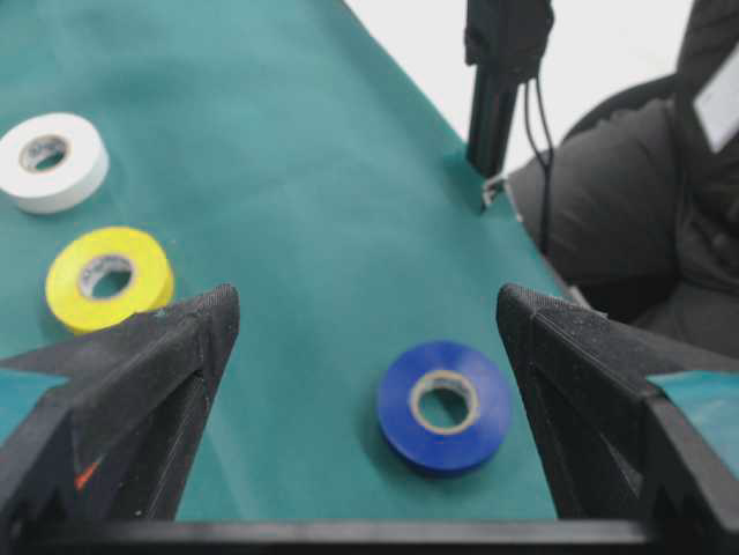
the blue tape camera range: 428 millimeters
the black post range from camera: 396 millimeters
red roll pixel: red roll not found
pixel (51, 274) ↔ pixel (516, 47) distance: 312 millimeters
